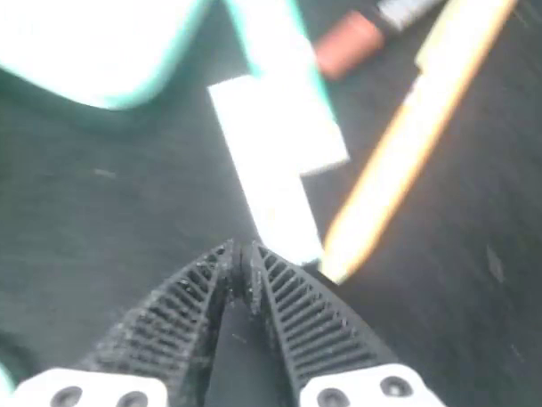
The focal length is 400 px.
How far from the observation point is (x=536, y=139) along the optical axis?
169 millimetres

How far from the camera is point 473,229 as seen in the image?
6.30 inches

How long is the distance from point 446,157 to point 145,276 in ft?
0.406

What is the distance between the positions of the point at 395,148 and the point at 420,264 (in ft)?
0.149

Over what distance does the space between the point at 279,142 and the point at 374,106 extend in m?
0.045

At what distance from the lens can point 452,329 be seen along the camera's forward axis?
0.505 feet

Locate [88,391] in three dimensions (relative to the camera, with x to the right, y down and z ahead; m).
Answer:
(-0.033, 0.034, 0.073)

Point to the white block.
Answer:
[275,161]

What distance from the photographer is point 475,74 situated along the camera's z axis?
16.9 centimetres

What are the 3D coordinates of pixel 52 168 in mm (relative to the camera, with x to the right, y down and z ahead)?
(-76, -12, 141)

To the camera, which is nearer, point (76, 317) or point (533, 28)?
point (76, 317)

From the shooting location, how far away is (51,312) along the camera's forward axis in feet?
0.445

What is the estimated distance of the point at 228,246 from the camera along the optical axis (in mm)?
130

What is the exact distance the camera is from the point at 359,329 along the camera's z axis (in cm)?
9.3

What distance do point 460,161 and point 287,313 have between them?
10.6cm

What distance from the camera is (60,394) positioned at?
0.073 m

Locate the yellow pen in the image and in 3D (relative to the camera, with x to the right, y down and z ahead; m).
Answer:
(408, 143), at (0.052, -0.022, 0.153)
